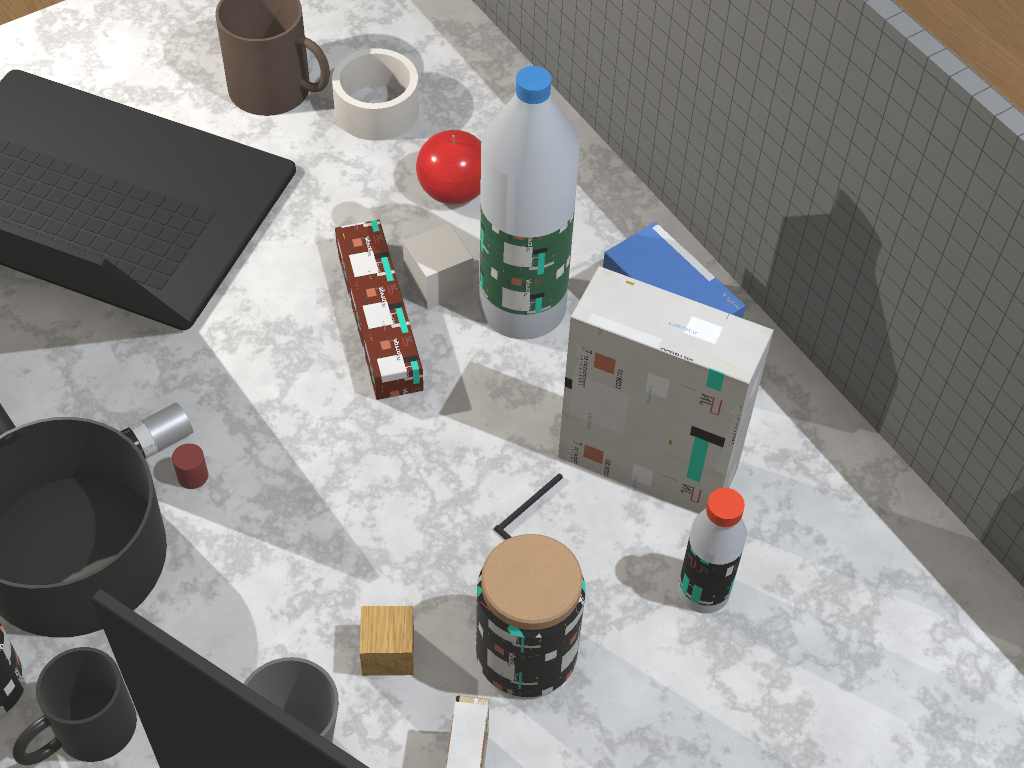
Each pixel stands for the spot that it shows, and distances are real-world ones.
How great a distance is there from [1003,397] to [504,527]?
0.451 metres

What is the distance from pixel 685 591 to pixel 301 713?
1.142 feet

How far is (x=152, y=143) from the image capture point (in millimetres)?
1710

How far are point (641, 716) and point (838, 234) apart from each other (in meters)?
0.463

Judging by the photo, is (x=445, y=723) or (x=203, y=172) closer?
(x=445, y=723)

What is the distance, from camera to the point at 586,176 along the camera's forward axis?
5.625ft

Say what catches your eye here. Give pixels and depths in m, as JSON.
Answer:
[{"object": "mug", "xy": [80, 698], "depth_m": 1.350}]

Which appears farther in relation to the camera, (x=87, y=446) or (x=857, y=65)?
(x=87, y=446)

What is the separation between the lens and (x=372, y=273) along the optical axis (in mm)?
1581

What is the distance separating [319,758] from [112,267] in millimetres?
620

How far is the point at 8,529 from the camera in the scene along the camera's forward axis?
56.80 inches

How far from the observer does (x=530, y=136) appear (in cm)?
137.9

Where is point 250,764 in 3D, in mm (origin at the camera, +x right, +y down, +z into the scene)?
(-164, 238, 1000)

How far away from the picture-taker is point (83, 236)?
163.2 cm

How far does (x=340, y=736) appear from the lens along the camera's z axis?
1340 millimetres

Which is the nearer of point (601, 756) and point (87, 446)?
point (601, 756)

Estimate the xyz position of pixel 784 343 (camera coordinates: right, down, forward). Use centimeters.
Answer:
(27.1, -4.0, 159.1)

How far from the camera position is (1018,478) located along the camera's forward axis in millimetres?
1370
